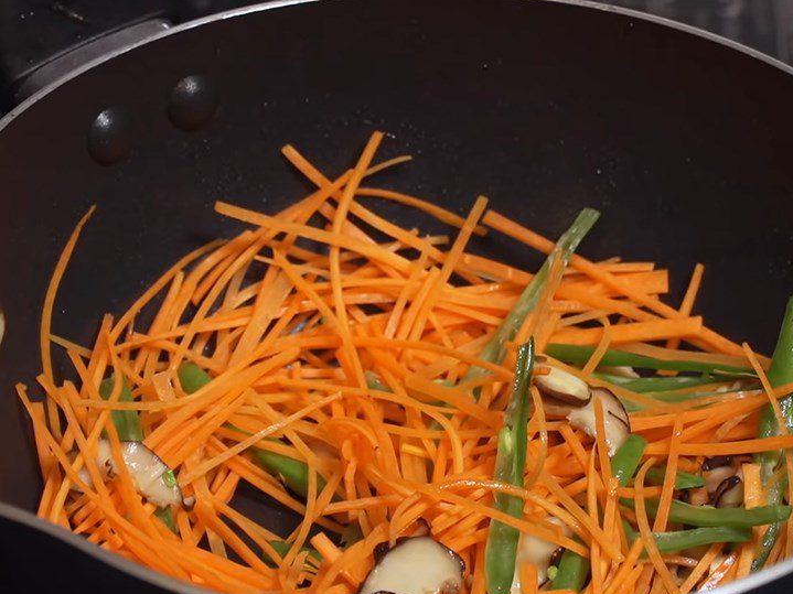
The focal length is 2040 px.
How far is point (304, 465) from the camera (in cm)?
48.2
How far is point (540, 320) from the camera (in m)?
0.502
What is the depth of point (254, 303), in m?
0.519
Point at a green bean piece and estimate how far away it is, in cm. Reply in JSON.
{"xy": [769, 427], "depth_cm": 47.6}
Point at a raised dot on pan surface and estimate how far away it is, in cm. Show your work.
Pixel: (193, 103)
Edge pixels: (179, 129), (206, 76)
Apparent size = sqrt((206 - 179)^2 + (129 - 76)^2) = 59 px
Physical size ≈ 1.5 cm
Depth = focal length * physical size / apparent size = 2040 * 1.5 / 59 = 51.9 cm
